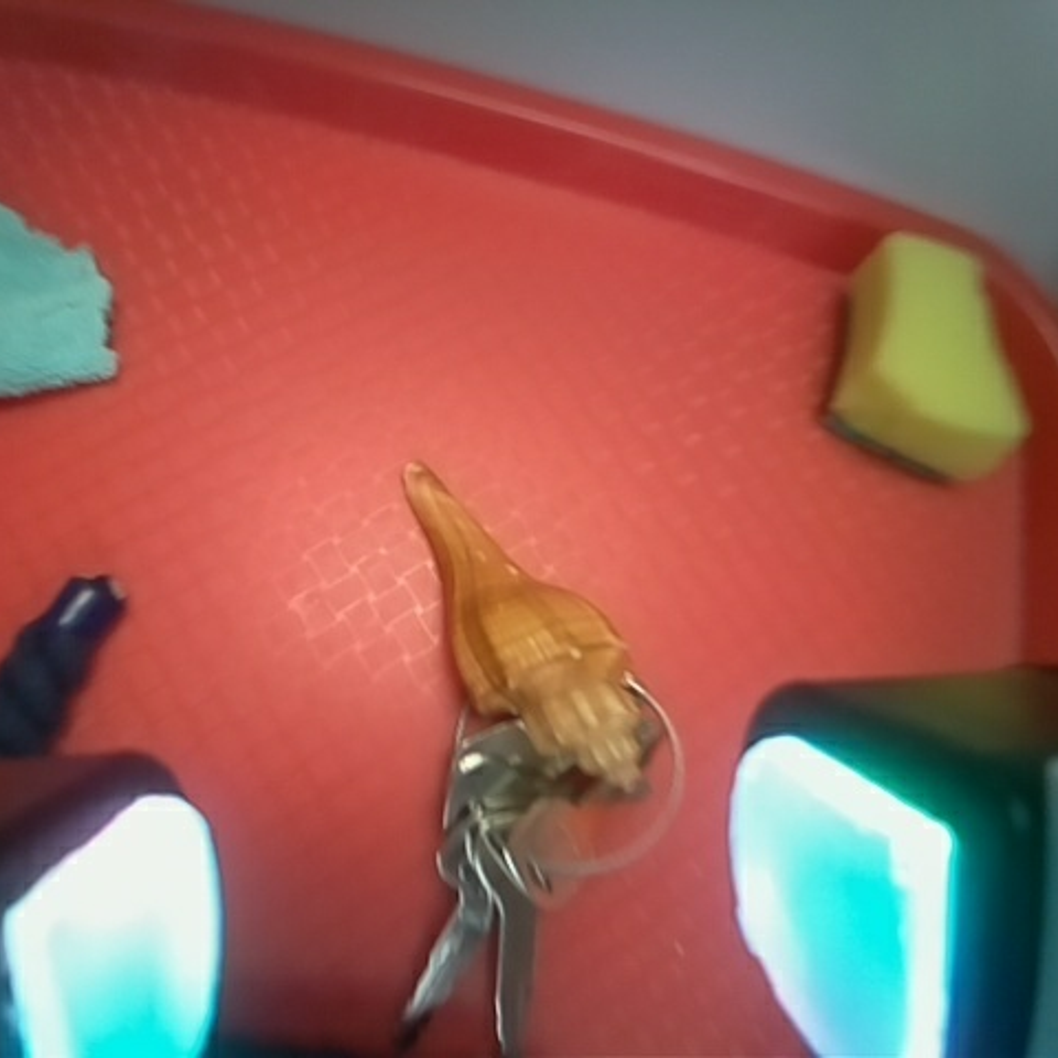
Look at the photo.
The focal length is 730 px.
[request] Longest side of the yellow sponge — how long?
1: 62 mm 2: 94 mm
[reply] 1
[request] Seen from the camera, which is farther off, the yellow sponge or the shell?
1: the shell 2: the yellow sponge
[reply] 2
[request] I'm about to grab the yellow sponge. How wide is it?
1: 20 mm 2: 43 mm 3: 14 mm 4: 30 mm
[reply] 2
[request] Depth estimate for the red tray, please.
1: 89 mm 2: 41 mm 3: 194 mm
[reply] 3
